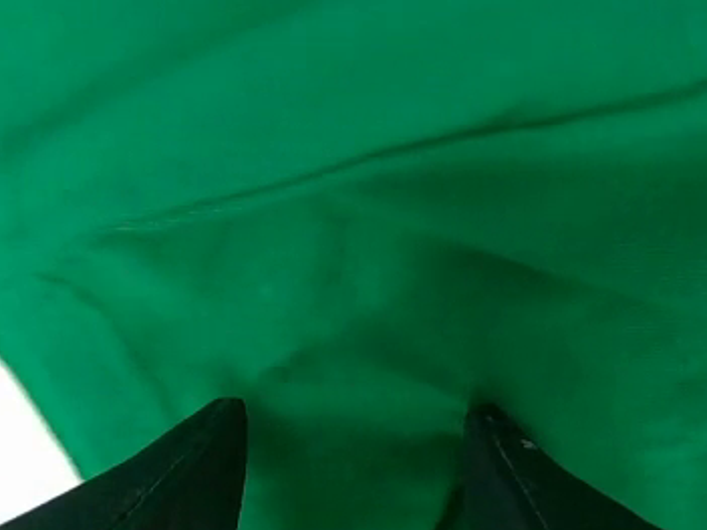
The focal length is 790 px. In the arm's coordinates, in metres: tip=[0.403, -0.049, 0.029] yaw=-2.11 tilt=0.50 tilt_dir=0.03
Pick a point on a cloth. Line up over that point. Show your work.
Cloth: pixel (621, 138)
Where the gripper would land: (356, 409)
Gap right in the picture ≈ 0.042 m
Gap up in the picture ≈ 0.055 m
Picture right, in the arm's axes = (cos(yaw), sin(yaw)) = (cos(-2.11), sin(-2.11)) = (-0.513, -0.858)
Picture up, in the arm's axes = (-sin(yaw), cos(yaw)) = (0.858, -0.513)
Move = gap right · picture right + gap up · picture up = 0.042 · (-0.513, -0.858) + 0.055 · (0.858, -0.513) = (0.026, -0.064) m
Target = tip + move = (0.403, -0.049) + (0.026, -0.064) = (0.429, -0.113) m
Distance to move = √(0.026² + (-0.064)²) = 0.069 m
Already lined up (within 0.02 m)? 0.069 ≥ 0.02, so no
